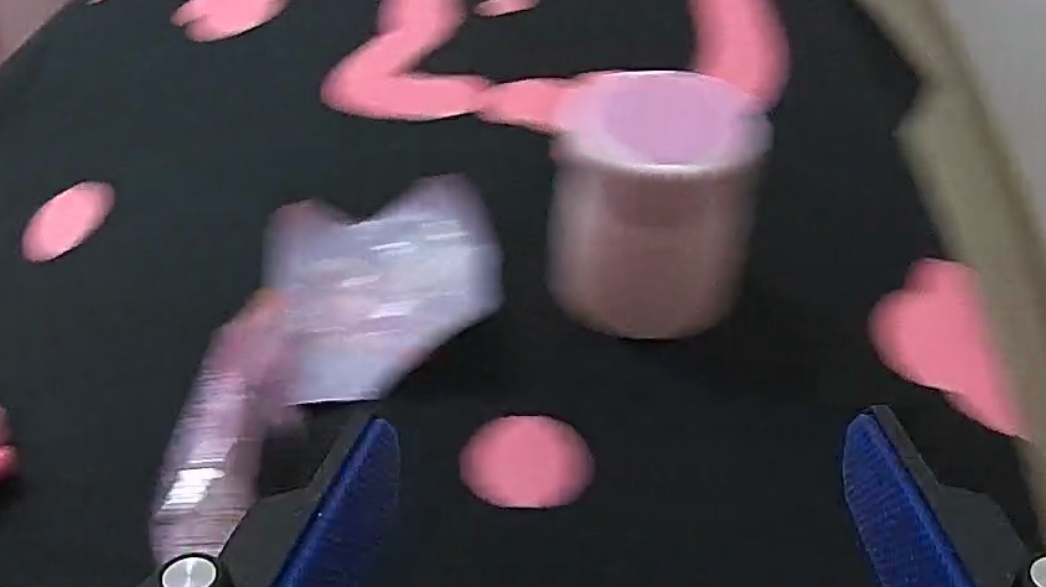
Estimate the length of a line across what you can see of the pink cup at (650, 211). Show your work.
Physical size: about 8.1 cm
Edge pixels: (630, 338), (673, 71)
Size in the image = sqrt((673 - 630)^2 + (338 - 71)^2) = 270 px
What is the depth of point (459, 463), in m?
0.199
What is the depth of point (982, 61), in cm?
114.0
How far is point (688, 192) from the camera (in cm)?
19.8
